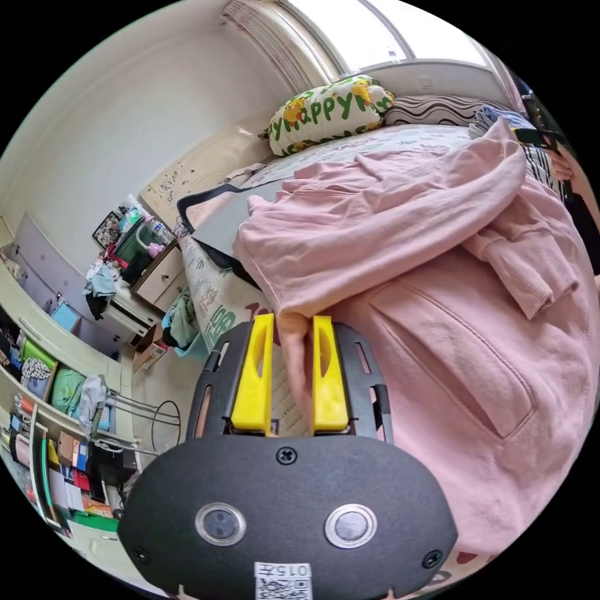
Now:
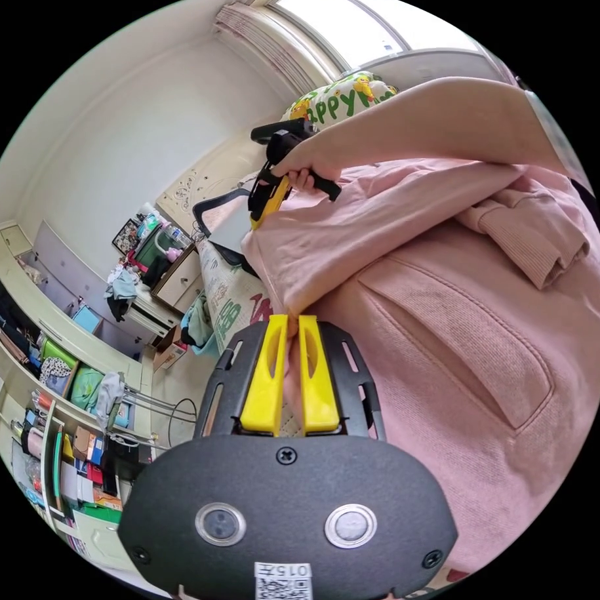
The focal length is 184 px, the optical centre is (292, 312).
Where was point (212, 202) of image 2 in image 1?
[197, 198]
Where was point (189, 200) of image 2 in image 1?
[174, 193]
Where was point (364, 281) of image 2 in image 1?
[375, 304]
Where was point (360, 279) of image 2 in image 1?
[371, 301]
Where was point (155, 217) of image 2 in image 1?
[137, 210]
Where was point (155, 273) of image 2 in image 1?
[135, 269]
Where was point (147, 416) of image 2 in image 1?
[129, 418]
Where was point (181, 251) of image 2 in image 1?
[162, 246]
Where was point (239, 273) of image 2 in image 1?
[229, 277]
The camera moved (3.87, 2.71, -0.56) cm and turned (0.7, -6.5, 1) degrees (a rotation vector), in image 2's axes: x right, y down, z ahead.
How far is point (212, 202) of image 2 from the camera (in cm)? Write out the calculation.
Same point in image 1: (197, 198)
Lens distortion: too large to triangulate
Depth by eye ≈ 161.0 cm
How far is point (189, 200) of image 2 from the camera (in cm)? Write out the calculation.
Same point in image 1: (174, 193)
Lens distortion: too large to triangulate
Depth by eye ≈ 204.3 cm
